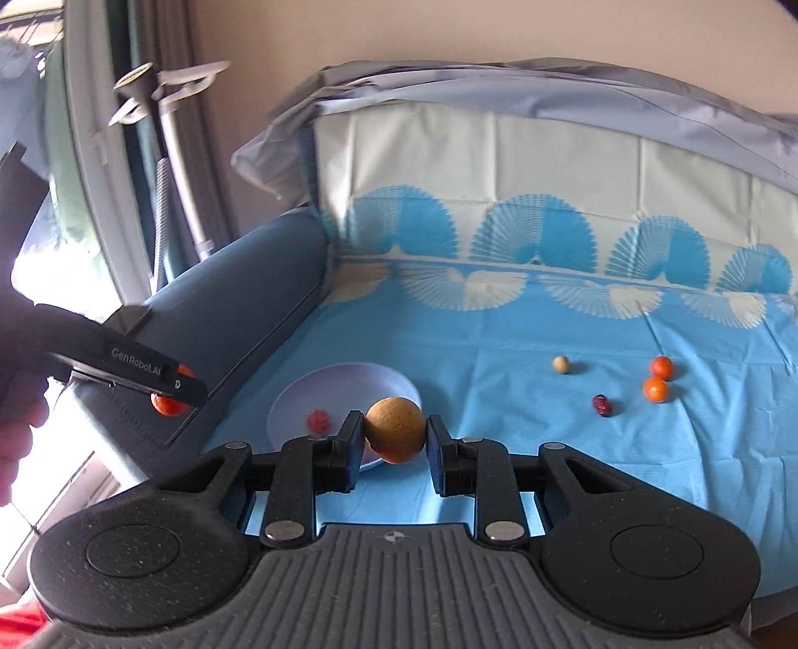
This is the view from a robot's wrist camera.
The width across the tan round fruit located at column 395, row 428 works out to 2 centimetres.
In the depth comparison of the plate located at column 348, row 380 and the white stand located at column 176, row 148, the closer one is the plate.
